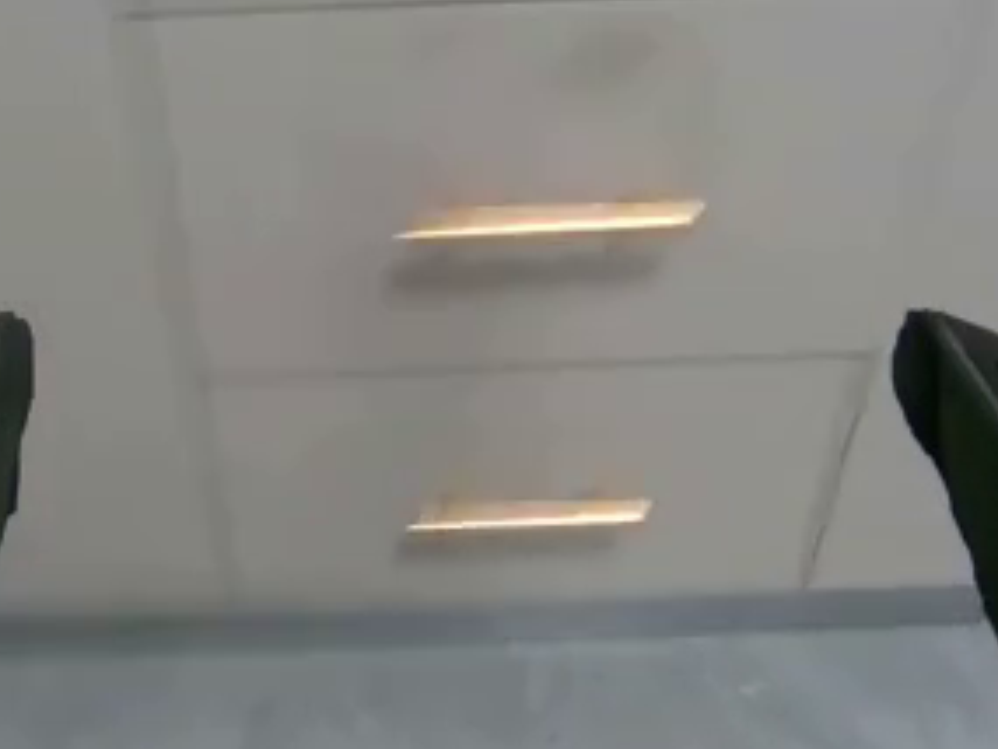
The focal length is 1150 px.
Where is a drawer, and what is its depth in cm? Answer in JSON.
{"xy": [365, 120], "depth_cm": 61.1}
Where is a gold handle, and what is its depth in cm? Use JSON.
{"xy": [597, 512], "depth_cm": 81.6}
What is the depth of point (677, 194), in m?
0.648
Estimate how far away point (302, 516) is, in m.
0.811
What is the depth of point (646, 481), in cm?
79.8
